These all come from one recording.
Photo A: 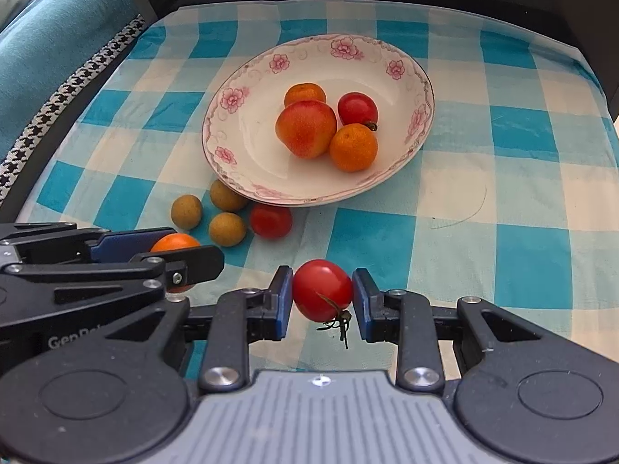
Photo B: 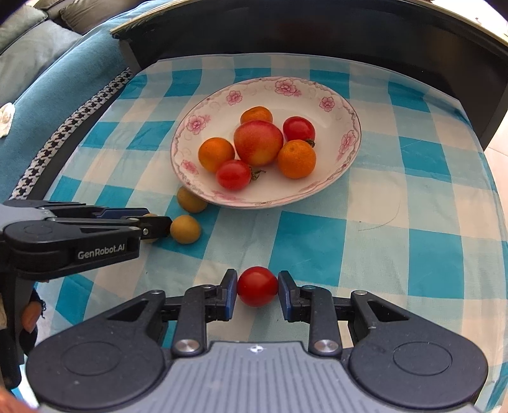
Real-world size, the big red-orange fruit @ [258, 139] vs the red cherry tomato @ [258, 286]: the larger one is the big red-orange fruit.
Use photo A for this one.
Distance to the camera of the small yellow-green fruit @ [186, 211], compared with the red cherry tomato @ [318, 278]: farther.
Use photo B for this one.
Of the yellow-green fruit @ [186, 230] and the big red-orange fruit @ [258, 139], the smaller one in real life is the yellow-green fruit.
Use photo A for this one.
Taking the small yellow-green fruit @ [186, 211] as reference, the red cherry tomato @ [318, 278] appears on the right side in the photo.
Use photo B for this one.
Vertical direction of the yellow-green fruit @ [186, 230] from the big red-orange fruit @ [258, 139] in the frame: down
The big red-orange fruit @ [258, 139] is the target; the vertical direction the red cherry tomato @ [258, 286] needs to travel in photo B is up.
